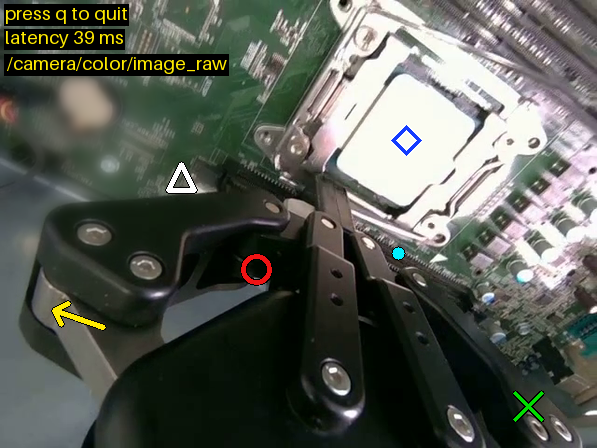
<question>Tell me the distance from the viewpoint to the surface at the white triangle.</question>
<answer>Around 163 mm.</answer>
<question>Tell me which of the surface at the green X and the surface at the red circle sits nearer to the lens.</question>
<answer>The surface at the green X is closest.</answer>
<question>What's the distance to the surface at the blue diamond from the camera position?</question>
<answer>142 mm.</answer>
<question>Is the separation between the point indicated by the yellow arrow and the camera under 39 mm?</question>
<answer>nope</answer>
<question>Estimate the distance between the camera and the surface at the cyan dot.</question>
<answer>Roughly 179 mm from the viewpoint.</answer>
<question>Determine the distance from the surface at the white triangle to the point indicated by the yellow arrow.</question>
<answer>About 97 mm apart.</answer>
